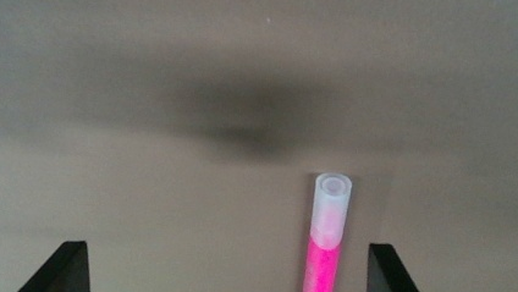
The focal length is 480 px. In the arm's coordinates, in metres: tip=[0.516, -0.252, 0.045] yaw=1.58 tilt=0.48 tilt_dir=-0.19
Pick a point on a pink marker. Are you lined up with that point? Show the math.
Pink marker: pixel (319, 262)
Where the gripper would land: (244, 174)
Gap right in the picture ≈ 0.035 m
Gap up in the picture ≈ -0.048 m
Picture right, in the arm's axes = (cos(yaw), sin(yaw)) = (cos(1.58), sin(1.58)) = (-0.009, 1.000)
Picture up, in the arm's axes = (-sin(yaw), cos(yaw)) = (-1.000, -0.009)
Move = gap right × picture right + gap up × picture up = 0.035 × (-0.009, 1.000) + (-0.048) × (-1.000, -0.009) = (0.048, 0.035) m
Goal = tip + move = (0.516, -0.252) + (0.048, 0.035) = (0.564, -0.217) m
Length of the move = √(0.048² + 0.035²) = 0.059 m
Lined up (within 0.02 m)? 0.059 ≥ 0.02, so no
